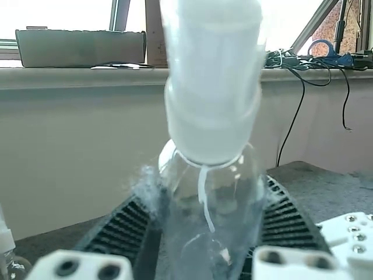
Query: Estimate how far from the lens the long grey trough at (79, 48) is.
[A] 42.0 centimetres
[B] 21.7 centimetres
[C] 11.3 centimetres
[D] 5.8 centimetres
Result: [A] 42.0 centimetres
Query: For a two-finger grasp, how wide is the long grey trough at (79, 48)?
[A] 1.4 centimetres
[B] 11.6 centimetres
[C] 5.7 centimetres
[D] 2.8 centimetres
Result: [C] 5.7 centimetres
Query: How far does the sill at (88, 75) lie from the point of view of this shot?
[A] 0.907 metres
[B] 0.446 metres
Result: [B] 0.446 metres
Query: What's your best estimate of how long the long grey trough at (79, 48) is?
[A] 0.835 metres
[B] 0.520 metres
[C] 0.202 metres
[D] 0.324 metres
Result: [C] 0.202 metres
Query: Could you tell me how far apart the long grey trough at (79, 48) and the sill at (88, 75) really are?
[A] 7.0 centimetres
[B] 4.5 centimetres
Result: [B] 4.5 centimetres
